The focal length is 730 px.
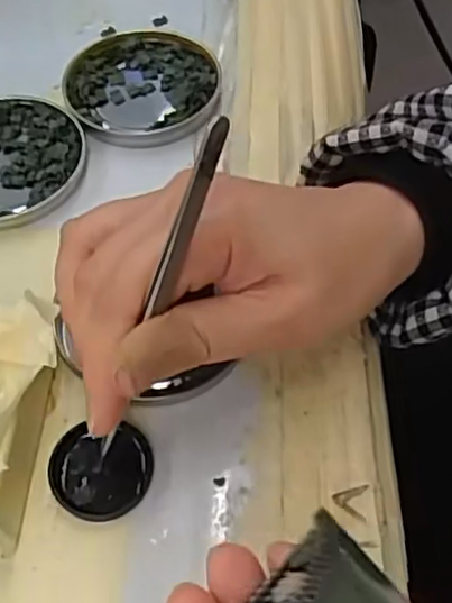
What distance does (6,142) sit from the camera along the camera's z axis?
1.167 feet

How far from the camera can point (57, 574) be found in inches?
9.72

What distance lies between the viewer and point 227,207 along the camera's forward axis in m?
0.230

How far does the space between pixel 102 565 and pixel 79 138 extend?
0.646 feet

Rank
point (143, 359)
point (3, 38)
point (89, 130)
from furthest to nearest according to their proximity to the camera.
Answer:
point (3, 38), point (89, 130), point (143, 359)

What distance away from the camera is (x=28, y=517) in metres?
0.256

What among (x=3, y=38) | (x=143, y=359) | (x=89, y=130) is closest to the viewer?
(x=143, y=359)

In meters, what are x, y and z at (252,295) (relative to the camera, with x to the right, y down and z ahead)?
(0.009, -0.002, 0.238)

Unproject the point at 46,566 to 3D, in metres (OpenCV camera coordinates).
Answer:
(-0.060, 0.089, 0.248)

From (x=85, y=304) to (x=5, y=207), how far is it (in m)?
0.119

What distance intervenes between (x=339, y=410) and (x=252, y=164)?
0.134 metres

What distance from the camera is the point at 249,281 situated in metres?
0.238

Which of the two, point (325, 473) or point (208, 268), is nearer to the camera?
point (208, 268)

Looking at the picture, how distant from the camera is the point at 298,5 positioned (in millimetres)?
412

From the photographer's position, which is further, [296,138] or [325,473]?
[296,138]

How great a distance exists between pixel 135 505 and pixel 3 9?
29.8cm

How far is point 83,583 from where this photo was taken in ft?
0.807

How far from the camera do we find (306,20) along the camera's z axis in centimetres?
40.6

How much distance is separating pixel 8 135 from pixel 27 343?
14.5 centimetres

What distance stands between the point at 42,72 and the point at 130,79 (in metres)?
0.091

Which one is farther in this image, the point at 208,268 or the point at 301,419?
the point at 301,419

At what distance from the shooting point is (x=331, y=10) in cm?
42.0

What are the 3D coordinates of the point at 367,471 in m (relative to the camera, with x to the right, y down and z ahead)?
(0.050, 0.060, 0.264)
